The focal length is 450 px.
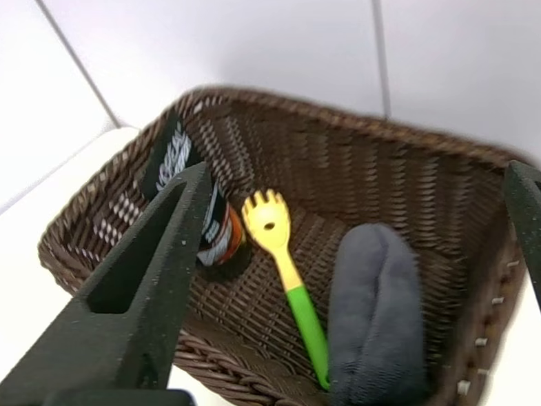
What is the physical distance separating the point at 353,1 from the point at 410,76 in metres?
0.06

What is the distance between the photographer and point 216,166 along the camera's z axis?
0.42 meters

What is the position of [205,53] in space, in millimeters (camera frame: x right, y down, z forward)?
(-54, -126, 383)

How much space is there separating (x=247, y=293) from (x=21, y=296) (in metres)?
0.23

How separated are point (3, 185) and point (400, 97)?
0.45 m

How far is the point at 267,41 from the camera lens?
0.33m

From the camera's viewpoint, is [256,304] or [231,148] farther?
[231,148]

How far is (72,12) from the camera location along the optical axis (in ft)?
1.51

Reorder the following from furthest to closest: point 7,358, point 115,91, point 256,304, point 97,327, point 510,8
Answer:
point 115,91 → point 7,358 → point 256,304 → point 510,8 → point 97,327

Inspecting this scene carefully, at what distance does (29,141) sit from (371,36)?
1.383 feet

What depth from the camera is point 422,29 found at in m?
0.24

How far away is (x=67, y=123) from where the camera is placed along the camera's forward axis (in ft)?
1.82

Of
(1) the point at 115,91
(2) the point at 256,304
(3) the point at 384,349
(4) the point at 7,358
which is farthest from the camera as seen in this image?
(1) the point at 115,91

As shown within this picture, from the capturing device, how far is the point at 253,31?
1.081ft

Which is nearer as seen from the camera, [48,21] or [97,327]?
[97,327]

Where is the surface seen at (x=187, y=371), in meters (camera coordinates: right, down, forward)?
(-0.042, 0.088, 0.240)

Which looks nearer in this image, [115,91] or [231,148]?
[231,148]

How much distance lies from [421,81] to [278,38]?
10.8 centimetres

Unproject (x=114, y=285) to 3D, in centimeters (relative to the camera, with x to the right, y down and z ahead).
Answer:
(-3.0, 1.6, 9.1)

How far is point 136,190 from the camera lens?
0.38 metres

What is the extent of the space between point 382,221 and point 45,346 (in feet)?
1.01

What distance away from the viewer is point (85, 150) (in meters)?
0.59

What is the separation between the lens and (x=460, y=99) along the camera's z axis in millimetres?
260
